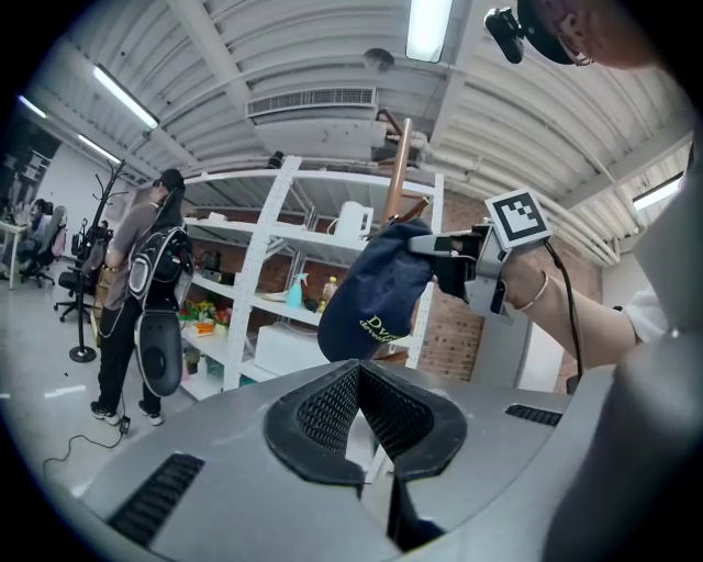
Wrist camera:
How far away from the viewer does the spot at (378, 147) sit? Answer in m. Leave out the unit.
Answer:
1.33
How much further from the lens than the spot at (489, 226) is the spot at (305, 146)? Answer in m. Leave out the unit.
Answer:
1.29
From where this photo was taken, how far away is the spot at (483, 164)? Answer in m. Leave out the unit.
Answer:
1.36
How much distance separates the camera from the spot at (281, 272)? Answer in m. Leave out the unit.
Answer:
1.52
